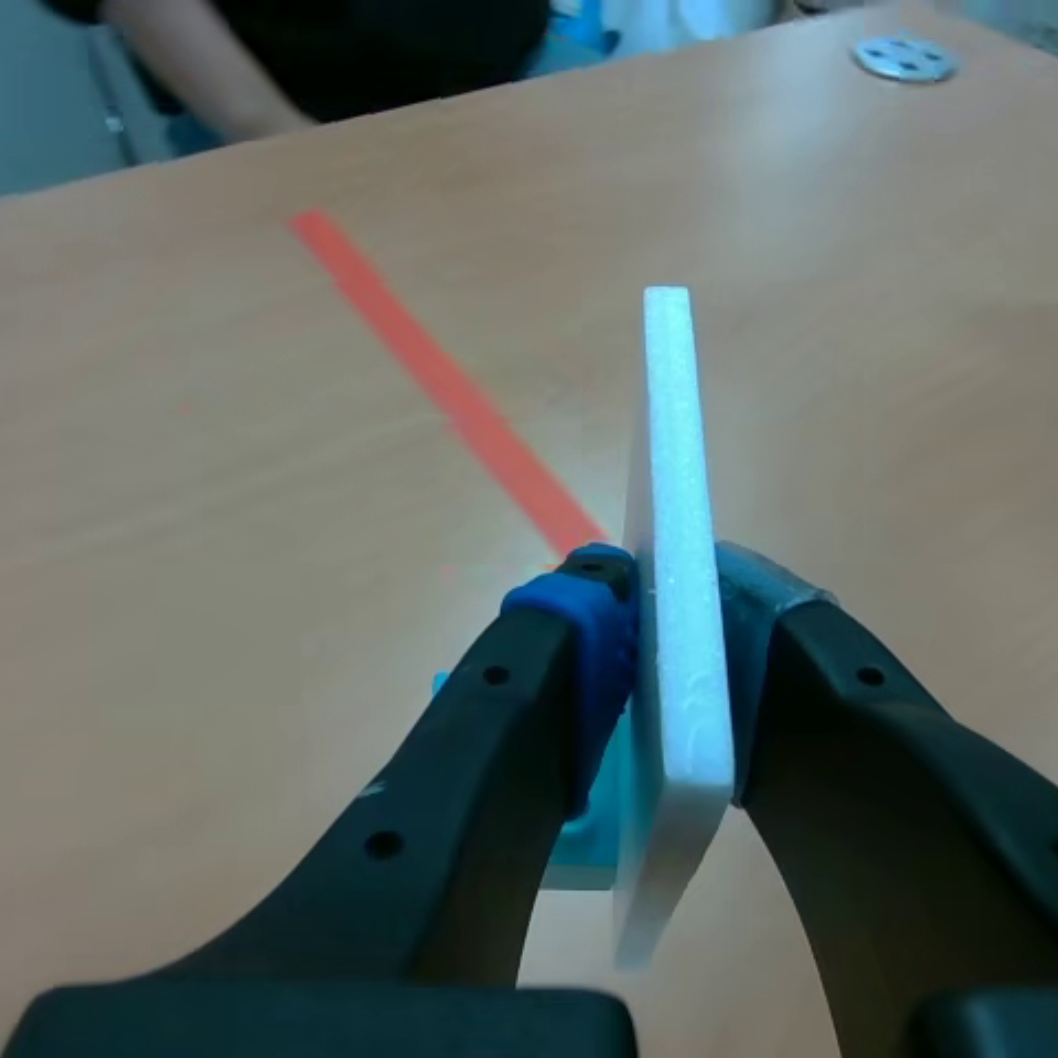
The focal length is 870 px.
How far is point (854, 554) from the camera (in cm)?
32.3
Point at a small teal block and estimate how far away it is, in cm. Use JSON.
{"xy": [589, 843], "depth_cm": 11.7}
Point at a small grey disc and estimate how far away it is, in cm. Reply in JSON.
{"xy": [907, 60], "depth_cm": 61.9}
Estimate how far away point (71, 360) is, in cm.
37.5
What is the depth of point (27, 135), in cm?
83.8
